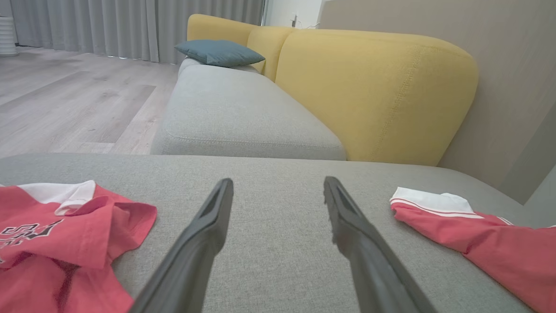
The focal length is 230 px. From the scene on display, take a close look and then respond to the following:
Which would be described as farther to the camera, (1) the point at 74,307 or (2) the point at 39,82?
(2) the point at 39,82

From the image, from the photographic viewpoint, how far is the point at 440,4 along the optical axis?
83.5 cm

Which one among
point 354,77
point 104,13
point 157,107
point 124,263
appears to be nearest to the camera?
point 124,263

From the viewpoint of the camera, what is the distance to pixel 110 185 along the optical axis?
0.300 meters

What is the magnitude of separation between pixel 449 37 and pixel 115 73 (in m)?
2.672

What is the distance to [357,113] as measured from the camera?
0.749 meters

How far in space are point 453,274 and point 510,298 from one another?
7.1 cm

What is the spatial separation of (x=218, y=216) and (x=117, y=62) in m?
3.507

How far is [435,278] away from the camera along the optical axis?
0.827 ft

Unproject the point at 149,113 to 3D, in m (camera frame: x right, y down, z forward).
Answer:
(-0.849, -0.282, 1.515)

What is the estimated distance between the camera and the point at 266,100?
2.906 feet

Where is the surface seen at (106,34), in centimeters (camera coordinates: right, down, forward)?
(-218.1, -155.3, 288.8)

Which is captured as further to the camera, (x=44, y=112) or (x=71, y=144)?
(x=44, y=112)

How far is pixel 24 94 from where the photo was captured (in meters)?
1.416

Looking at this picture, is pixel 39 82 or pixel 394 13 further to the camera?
pixel 39 82

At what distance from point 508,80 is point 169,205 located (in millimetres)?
902

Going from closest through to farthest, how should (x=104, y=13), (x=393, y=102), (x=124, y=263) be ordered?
(x=124, y=263), (x=393, y=102), (x=104, y=13)

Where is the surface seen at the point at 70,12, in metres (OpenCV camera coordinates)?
(-2.529, -1.764, 2.704)

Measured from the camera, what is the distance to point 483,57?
2.284 ft

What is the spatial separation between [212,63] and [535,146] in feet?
5.064

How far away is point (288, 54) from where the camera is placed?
1402 millimetres

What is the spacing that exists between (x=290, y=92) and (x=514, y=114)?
37.23 inches

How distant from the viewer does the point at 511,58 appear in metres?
0.625
